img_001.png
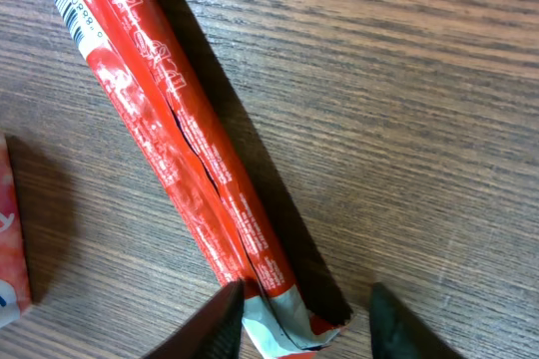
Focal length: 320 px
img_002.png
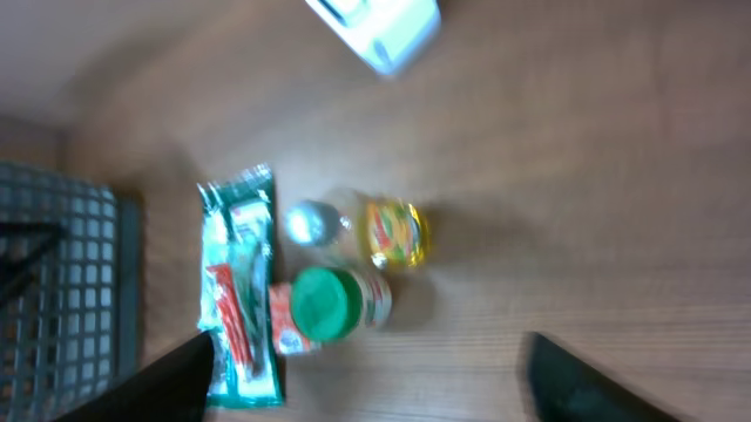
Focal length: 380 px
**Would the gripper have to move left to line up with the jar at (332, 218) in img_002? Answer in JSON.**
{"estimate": true}

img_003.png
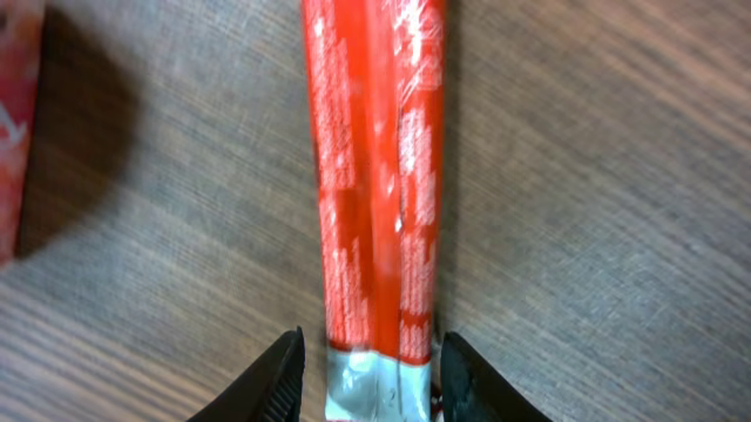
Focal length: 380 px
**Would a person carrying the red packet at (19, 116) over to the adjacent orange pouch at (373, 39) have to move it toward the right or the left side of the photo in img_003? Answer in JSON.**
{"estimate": "right"}

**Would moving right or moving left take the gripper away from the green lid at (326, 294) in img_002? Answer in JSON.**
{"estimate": "right"}

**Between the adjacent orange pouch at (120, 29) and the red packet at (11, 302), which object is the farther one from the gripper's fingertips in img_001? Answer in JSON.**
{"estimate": "red packet"}

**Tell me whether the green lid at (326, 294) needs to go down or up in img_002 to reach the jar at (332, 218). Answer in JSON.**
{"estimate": "up"}

